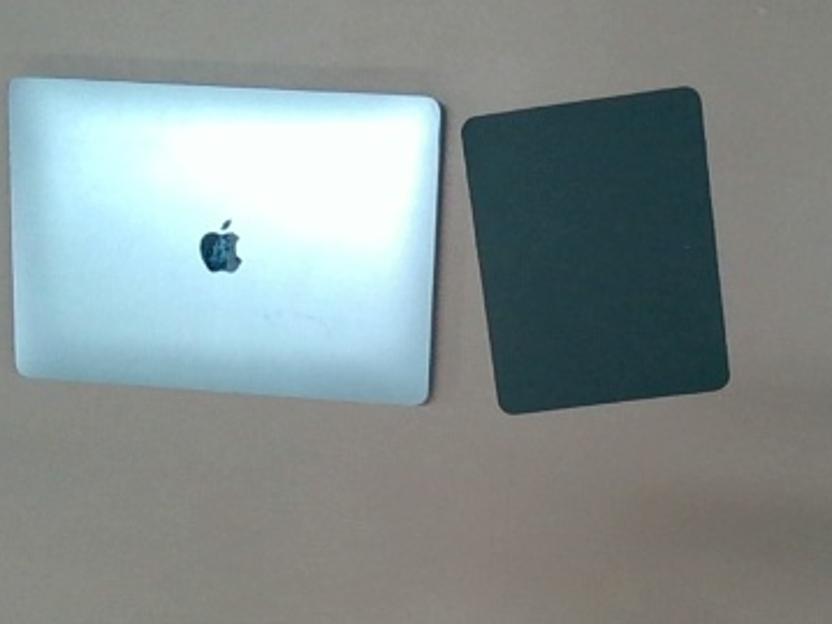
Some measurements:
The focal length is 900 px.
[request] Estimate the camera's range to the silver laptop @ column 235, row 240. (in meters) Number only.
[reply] 0.628
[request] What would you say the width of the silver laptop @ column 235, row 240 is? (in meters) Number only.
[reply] 0.211
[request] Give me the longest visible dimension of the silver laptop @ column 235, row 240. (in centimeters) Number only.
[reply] 30.5
